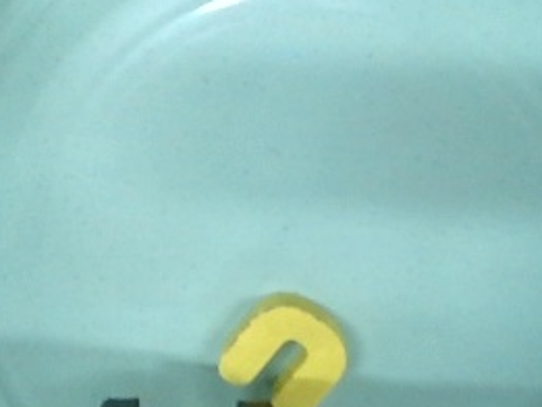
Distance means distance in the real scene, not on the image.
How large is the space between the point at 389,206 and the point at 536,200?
0.100 ft

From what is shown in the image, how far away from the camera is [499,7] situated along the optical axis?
15.9 cm

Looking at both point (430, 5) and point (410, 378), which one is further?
point (410, 378)

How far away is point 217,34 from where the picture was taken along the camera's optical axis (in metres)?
0.164

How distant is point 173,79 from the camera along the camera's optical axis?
0.167 meters

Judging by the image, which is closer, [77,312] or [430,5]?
[430,5]

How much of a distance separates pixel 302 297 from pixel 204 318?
2.2 centimetres

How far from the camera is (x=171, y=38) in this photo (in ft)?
0.540

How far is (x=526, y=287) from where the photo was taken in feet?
0.573

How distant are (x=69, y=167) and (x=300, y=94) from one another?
0.171 ft

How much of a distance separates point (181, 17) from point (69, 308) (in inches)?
2.74

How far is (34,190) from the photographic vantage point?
17.4 cm

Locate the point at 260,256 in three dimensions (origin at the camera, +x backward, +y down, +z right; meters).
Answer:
(-0.176, 0.011, -0.002)

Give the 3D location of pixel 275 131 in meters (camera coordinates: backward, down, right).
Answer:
(-0.169, -0.015, 0.001)

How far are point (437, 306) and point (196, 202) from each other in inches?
2.23

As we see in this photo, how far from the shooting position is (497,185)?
169 millimetres

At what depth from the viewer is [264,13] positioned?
163 millimetres

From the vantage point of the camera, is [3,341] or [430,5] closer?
[430,5]

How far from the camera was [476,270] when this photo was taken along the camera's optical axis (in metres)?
0.174

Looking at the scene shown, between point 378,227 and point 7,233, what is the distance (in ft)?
0.266

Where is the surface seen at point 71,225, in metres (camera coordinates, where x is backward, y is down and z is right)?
(-0.176, 0.005, -0.044)
